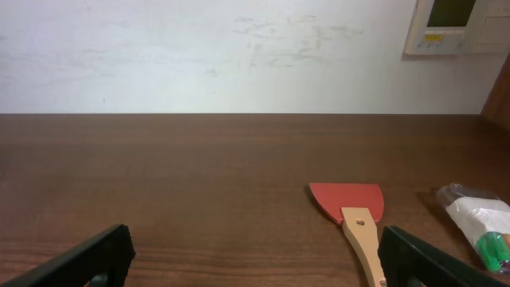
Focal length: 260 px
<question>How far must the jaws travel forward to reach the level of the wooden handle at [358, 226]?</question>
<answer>That'd be 16.0 cm.</answer>
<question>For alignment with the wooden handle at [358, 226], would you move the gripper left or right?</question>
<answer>Should be right.</answer>
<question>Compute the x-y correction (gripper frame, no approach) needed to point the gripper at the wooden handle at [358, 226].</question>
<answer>It's 12.2 cm right and 14.0 cm down in the gripper's frame.</answer>
